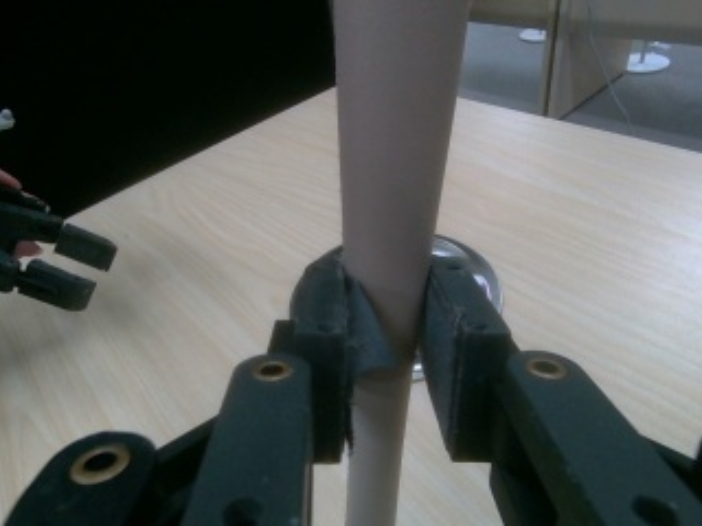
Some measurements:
Of the spot at pixel (525, 222) and the spot at pixel (446, 380), the shallower in depth is the spot at pixel (446, 380).
The distance from the camera to the spot at pixel (51, 336) comes out to 36.4 centimeters.
Taking depth into account, the spot at pixel (630, 73) and the spot at pixel (126, 134) are 218.3 centimeters apart.
Comparing the spot at pixel (126, 134) with the spot at pixel (630, 73), the object at greater depth is the spot at pixel (630, 73).
The spot at pixel (112, 147) sits 58.1 centimeters from the camera.
In this image, the depth of the spot at pixel (591, 141) is roughly 45.8 centimeters.
The distance separating the spot at pixel (525, 222) and the spot at pixel (446, 380) is roughly 33.2 centimeters.
